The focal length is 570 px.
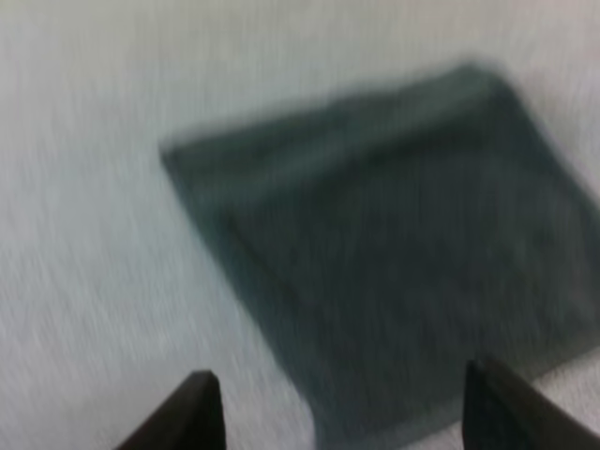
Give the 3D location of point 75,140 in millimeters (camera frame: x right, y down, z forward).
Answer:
(-181, -73, 441)

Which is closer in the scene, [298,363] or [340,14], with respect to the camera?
[298,363]

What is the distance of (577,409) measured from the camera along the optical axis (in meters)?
0.38

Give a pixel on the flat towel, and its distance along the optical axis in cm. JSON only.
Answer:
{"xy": [394, 245], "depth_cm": 41.0}

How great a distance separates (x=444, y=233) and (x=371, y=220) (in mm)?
54

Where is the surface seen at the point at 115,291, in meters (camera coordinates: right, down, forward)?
(-0.133, 0.038, 0.390)

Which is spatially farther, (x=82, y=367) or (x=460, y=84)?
(x=460, y=84)

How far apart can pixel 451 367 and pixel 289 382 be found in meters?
0.11

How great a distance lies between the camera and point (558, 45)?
0.51m

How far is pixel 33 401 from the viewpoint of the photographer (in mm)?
355

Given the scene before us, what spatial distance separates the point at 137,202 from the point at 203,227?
0.176ft

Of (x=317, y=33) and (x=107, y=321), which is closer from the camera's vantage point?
(x=107, y=321)

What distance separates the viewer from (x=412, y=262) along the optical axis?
40.5cm

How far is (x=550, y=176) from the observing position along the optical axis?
0.44m

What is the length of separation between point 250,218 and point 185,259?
5.5 cm

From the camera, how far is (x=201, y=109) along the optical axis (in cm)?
46.1

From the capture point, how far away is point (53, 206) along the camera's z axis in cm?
41.5

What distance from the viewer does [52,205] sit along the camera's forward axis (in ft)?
1.36
